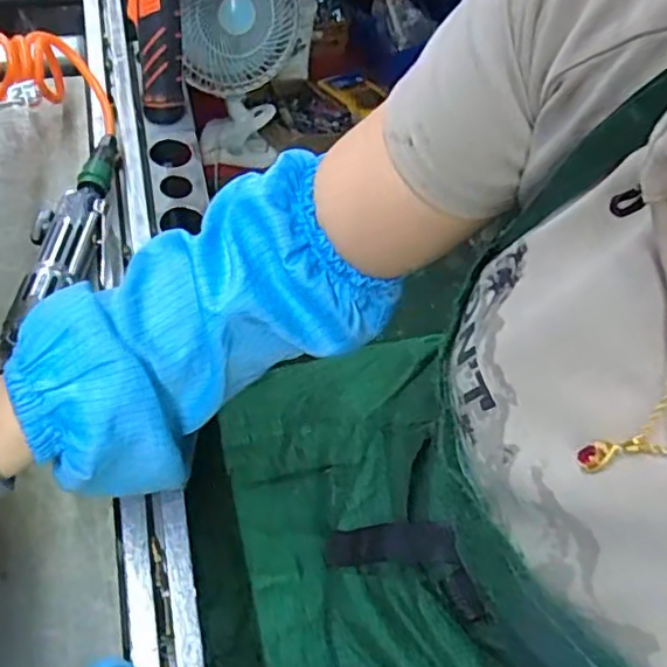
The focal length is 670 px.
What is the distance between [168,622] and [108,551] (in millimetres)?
54

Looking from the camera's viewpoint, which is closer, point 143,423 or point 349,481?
point 143,423

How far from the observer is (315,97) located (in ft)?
3.86

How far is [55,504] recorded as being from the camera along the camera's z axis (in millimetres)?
392

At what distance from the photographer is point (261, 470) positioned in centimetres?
55.7

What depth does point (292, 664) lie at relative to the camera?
1.683ft

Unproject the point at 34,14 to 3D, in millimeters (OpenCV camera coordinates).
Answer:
(-355, -379, 729)

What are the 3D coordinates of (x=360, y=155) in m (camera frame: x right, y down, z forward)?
(0.011, -0.087, 0.332)

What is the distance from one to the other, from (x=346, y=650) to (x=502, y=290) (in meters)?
0.29

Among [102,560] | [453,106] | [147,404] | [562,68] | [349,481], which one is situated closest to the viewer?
[562,68]

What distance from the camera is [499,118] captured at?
0.27 metres

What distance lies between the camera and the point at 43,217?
478 millimetres

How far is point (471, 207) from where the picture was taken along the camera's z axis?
305 mm

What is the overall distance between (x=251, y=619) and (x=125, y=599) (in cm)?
17.0

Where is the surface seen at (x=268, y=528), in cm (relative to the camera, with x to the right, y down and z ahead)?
(-5.7, 15.9, 55.1)

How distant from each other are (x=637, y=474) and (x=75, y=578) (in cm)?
30.2

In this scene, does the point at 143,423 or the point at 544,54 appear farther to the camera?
the point at 143,423

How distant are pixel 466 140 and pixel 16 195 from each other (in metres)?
0.40

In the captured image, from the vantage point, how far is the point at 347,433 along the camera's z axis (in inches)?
21.61

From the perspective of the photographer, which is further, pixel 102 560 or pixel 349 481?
pixel 349 481

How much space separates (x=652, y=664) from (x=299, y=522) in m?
0.35

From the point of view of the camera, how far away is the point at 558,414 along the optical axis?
0.26 m

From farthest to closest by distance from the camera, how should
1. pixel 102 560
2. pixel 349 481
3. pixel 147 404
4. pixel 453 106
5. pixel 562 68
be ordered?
pixel 349 481, pixel 102 560, pixel 147 404, pixel 453 106, pixel 562 68
